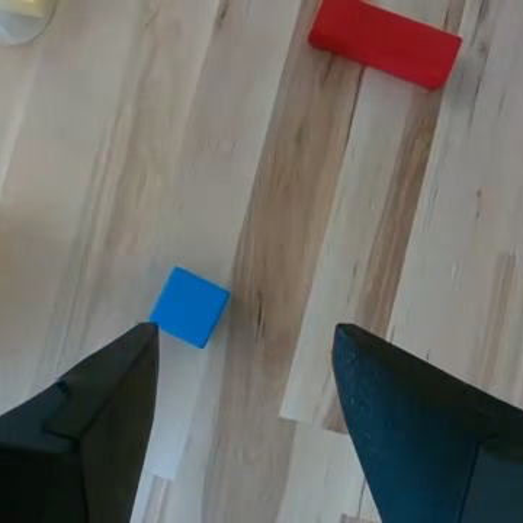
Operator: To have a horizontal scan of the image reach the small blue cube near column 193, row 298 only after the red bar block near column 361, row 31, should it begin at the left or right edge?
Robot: right
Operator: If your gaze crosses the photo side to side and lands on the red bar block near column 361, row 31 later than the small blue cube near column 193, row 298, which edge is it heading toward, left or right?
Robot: right
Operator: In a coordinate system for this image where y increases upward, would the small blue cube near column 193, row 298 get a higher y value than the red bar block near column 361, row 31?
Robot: no
